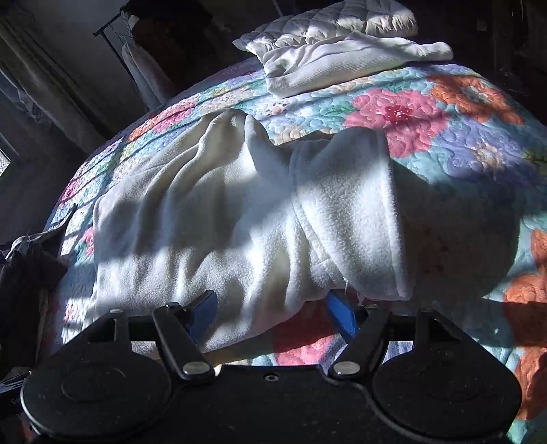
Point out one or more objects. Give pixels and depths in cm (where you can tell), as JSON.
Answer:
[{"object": "ribbed white garment", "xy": [342, 61], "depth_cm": 38.9}, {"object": "clothes rail", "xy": [109, 43]}]

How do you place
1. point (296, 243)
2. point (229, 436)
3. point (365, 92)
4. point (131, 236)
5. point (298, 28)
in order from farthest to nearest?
point (298, 28), point (365, 92), point (131, 236), point (296, 243), point (229, 436)

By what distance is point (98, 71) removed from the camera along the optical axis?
3.157 ft

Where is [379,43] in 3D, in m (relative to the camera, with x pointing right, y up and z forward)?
(0.243, 0.435, 0.409)

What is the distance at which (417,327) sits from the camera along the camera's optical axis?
74mm

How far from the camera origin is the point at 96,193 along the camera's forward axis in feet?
2.014

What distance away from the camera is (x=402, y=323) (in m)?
0.082

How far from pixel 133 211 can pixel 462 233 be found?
346 millimetres

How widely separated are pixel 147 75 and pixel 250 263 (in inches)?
46.13

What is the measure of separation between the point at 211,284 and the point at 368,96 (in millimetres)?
377

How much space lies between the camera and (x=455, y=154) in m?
0.240

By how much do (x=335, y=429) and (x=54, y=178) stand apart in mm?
1627

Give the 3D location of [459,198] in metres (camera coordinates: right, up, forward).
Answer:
(0.200, 0.041, 0.213)

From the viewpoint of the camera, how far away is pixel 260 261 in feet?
0.595

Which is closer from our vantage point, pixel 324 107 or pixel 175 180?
pixel 175 180

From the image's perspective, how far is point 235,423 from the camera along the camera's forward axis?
0.041 m

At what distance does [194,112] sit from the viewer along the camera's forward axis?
1.965 feet

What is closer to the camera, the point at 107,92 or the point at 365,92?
the point at 365,92
